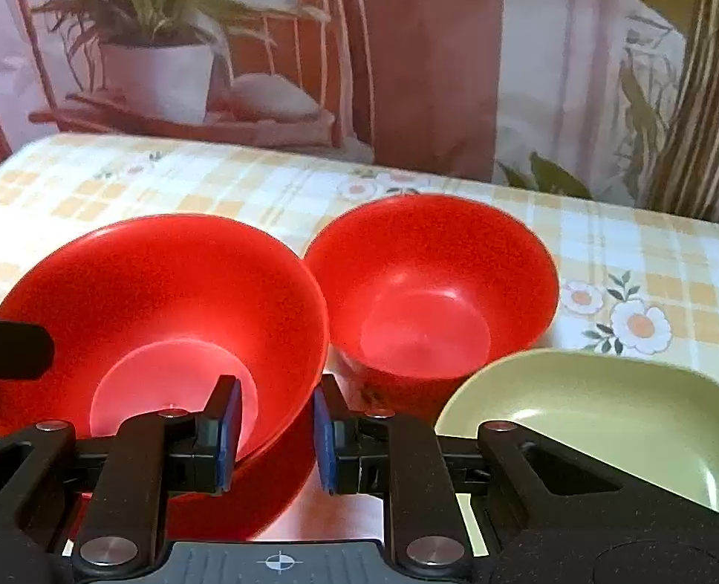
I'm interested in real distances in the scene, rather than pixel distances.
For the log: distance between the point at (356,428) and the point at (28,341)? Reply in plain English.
Between the point at (356,428) and the point at (28,341), the distance is 10.8 cm.
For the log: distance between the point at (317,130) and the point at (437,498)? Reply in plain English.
Between the point at (317,130) and the point at (437,498), the distance is 54.1 cm.
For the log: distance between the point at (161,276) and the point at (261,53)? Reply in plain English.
Between the point at (161,276) and the point at (261,53), the distance is 41.8 cm.
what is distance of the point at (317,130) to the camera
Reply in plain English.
The depth of the point at (317,130) is 57.1 cm.
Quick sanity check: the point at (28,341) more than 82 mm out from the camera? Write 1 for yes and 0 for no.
1
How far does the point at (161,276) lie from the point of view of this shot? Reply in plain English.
The point at (161,276) lies at roughly 18.6 cm from the camera.
